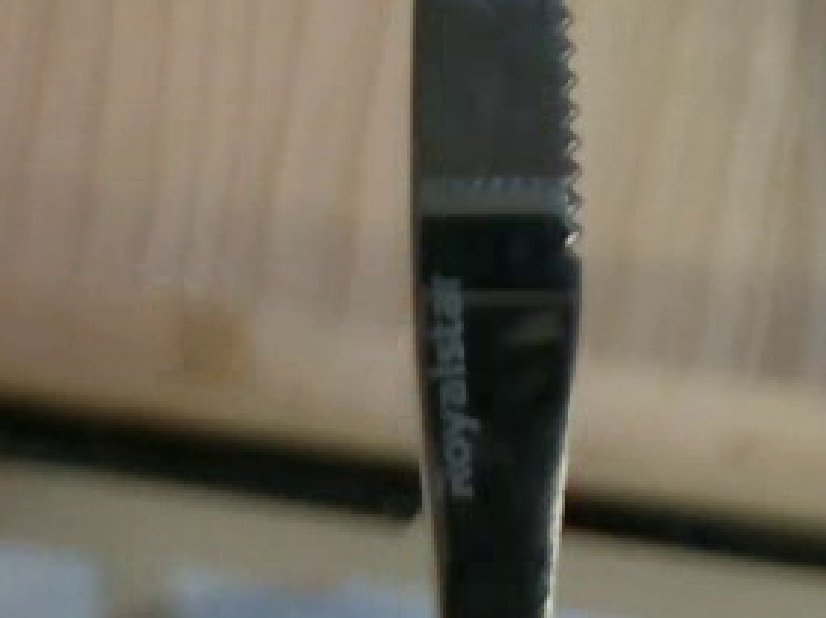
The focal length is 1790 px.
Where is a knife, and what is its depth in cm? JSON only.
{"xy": [494, 141], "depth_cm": 15.5}
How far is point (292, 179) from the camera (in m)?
0.42
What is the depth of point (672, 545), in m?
0.36
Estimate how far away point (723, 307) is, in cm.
41.3
